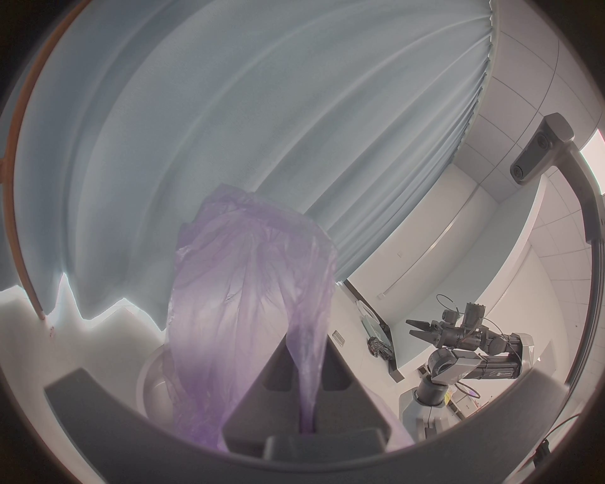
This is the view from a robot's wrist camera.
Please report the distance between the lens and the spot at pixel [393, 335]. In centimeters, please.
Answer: about 178.2 cm
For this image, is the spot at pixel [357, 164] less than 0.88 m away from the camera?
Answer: yes
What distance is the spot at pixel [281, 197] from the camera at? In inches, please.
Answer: about 14.5 in
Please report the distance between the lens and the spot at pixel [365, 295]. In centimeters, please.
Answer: about 228.5 cm
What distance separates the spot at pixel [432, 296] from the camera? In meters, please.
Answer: about 1.830 m
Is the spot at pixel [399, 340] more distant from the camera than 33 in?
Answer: yes
